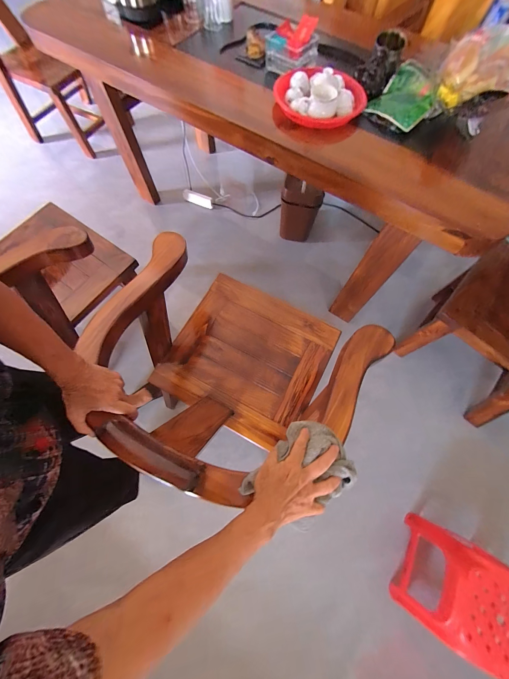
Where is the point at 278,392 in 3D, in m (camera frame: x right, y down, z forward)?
(0.071, 0.160, 0.772)

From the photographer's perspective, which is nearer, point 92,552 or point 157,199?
point 92,552

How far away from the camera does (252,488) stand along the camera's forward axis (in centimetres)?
38.7

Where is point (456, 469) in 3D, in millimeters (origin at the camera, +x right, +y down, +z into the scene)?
(856, 549, 1082)

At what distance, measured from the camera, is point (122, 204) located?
1615mm

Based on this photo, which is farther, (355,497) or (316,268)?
(316,268)

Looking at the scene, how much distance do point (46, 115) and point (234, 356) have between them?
2.041 meters

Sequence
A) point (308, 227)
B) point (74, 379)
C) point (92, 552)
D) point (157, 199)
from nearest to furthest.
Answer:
point (74, 379)
point (92, 552)
point (308, 227)
point (157, 199)

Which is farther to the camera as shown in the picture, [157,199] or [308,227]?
[157,199]

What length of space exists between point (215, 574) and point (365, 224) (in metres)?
1.780

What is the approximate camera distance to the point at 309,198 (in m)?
1.218

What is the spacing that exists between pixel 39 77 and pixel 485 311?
2.301 meters

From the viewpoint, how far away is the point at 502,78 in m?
0.626

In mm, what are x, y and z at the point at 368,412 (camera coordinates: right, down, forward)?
(558, 355, 1250)

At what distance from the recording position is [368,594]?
910mm

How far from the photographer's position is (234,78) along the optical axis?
80.7cm

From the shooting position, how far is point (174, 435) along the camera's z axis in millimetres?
503

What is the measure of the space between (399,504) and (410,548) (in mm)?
138

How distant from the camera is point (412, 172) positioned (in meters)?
0.723

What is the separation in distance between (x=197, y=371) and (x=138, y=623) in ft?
1.884

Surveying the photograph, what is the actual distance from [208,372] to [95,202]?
1551 mm

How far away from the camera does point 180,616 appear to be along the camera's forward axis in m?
0.250

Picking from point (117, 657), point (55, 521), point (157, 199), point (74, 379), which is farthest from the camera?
point (157, 199)
